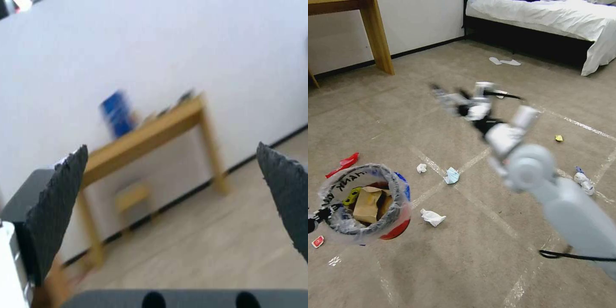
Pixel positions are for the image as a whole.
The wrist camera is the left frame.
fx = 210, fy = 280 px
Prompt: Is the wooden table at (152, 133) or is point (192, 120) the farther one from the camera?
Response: Point (192, 120)

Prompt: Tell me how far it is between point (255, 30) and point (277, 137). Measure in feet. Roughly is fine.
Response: 3 ft

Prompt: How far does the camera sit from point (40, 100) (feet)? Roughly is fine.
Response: 7 ft

